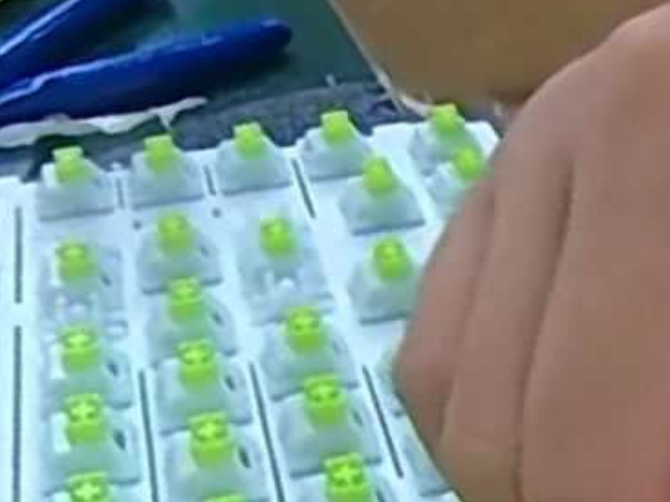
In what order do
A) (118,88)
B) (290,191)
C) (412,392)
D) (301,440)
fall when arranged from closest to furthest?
(412,392) → (301,440) → (290,191) → (118,88)

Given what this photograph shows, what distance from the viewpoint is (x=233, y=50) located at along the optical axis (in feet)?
1.32

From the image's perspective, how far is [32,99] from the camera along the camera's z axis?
0.39 meters

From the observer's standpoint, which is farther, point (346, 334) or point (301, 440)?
point (346, 334)

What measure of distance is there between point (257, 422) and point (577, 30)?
41.79 inches

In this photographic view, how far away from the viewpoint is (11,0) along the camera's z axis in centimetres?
45.8

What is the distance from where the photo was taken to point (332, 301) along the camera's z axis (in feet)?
0.86

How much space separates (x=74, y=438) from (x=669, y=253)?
0.11 metres

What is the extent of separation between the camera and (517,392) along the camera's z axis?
0.520 feet

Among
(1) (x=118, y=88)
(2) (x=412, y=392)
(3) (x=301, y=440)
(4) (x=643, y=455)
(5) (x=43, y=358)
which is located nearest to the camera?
(4) (x=643, y=455)

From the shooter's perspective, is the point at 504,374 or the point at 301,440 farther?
the point at 301,440

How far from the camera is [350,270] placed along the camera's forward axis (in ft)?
0.88

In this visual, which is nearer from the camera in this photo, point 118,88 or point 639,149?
point 639,149

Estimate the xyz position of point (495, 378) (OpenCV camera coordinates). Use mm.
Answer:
(18, 14, 162)

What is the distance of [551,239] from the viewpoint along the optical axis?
16.0 centimetres

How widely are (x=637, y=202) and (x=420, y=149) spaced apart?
158mm

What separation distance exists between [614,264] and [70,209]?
0.17 m

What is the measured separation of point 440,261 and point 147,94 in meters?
0.23

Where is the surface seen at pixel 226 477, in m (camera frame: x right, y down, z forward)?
(-0.017, 0.034, 0.219)

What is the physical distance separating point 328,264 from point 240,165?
4.2 centimetres

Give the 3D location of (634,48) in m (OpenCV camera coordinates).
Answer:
(0.033, -0.022, 0.155)

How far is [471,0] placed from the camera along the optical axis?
120.1cm

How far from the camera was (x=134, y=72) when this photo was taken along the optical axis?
1.291ft
